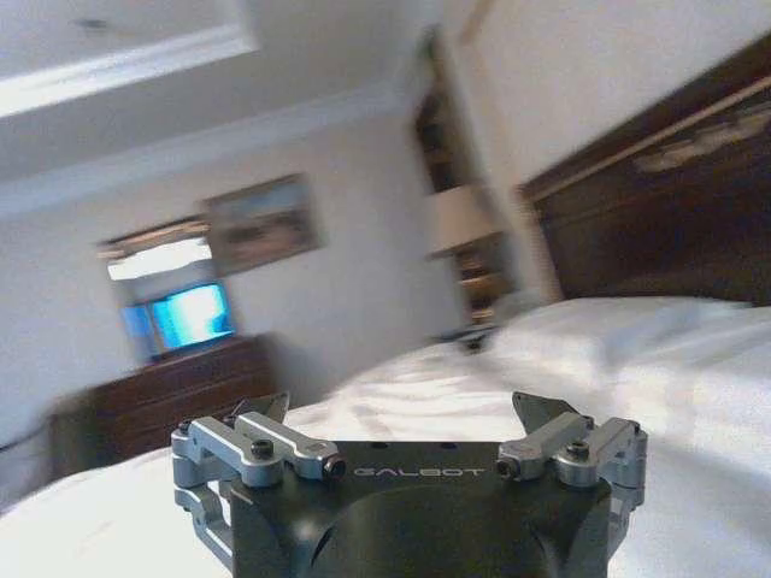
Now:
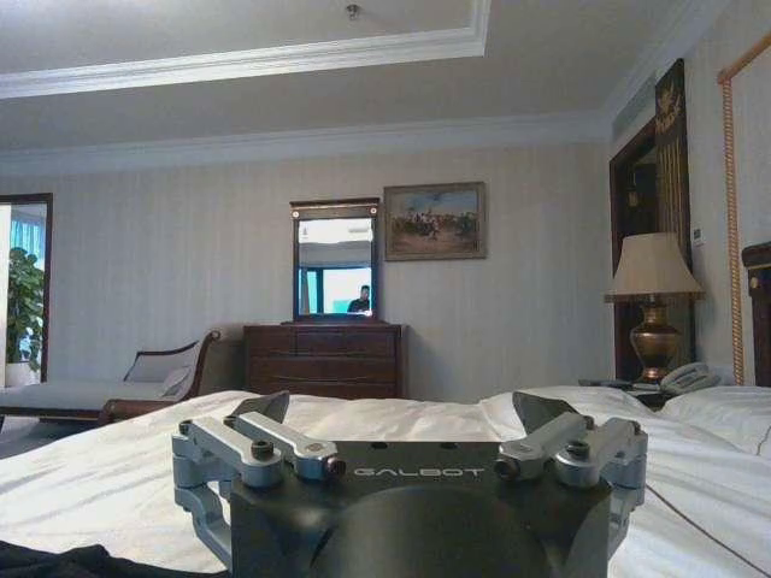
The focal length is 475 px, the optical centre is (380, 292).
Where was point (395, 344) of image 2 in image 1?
[260, 356]
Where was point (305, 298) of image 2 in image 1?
[155, 335]
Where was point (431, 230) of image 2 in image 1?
[264, 232]
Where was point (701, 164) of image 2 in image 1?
[473, 117]
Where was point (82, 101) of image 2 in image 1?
out of view
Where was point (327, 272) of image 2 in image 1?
[168, 304]
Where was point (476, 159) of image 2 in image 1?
[287, 151]
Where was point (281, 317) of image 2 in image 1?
[133, 365]
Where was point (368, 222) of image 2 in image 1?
[199, 240]
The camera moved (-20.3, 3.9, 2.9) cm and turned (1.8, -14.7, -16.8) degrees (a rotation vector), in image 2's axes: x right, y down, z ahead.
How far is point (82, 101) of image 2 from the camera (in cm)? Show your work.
Match in image 1: out of view, so can't triangulate
Depth by eye: about 334.7 cm
